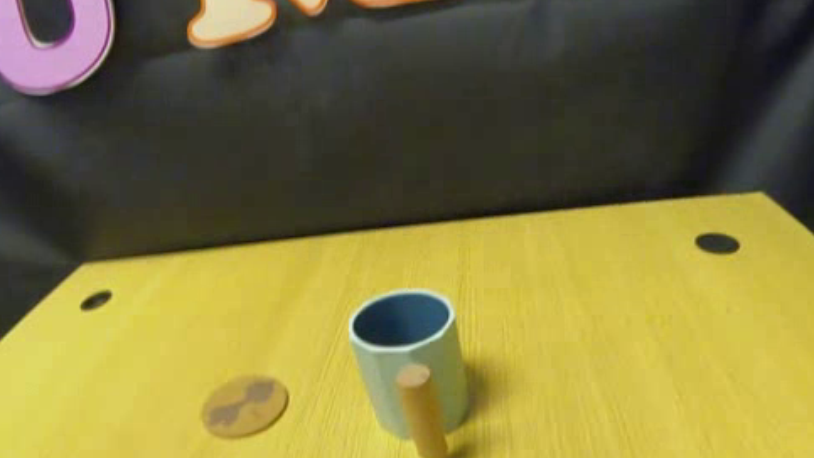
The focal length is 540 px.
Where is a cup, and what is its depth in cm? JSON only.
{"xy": [400, 325], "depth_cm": 41.3}
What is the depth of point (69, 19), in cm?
53.0
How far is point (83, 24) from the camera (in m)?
0.538
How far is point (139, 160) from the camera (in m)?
0.679
